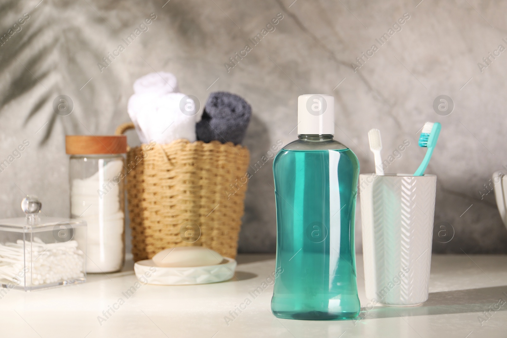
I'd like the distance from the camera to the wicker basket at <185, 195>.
87.0 centimeters, roughly.
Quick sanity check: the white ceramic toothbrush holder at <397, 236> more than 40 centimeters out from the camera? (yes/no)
yes
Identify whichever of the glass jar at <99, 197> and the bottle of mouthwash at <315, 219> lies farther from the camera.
The more distant is the glass jar.
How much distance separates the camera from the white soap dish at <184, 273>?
The white soap dish at <184, 273> sits about 81.4 centimeters away.
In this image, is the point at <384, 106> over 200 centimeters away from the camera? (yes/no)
no
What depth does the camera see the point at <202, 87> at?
I'd say 98.9 centimeters.
